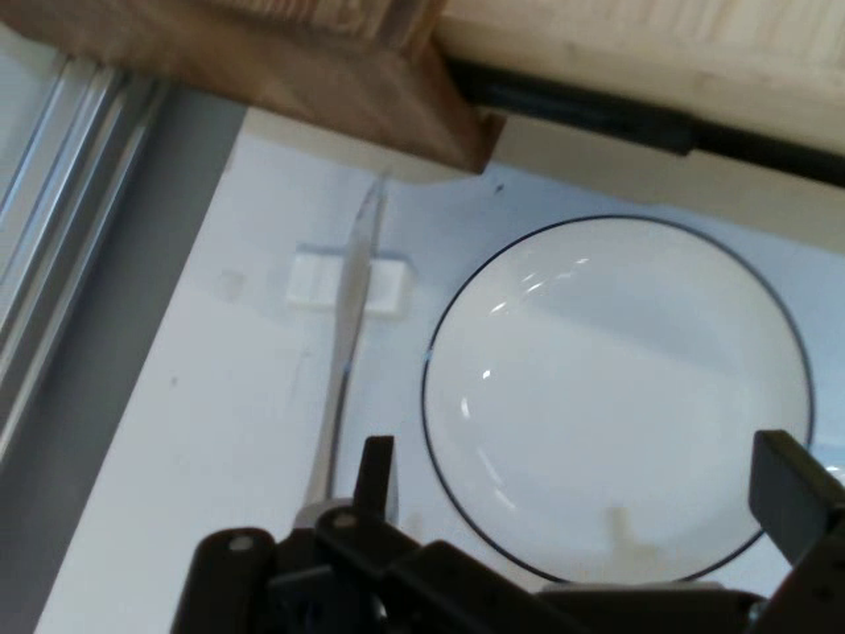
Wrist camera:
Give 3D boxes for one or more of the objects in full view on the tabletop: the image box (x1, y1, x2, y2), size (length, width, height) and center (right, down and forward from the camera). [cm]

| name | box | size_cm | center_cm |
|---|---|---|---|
| white plate | [422, 218, 812, 582] | [17.8, 17.1, 2.7] | [9.0, 4.0, 40.1] |

